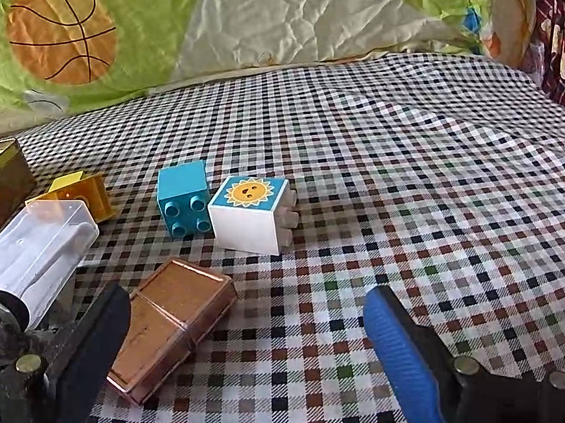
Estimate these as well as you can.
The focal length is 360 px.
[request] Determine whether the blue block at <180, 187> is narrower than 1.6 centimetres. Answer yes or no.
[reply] no
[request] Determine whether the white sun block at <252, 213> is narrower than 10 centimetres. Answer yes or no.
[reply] yes
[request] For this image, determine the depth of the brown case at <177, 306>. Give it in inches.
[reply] 6.2 inches
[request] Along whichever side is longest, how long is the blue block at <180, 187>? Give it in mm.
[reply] 47 millimetres
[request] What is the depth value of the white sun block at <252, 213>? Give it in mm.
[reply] 188 millimetres
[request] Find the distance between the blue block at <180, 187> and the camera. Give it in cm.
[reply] 21.8 centimetres
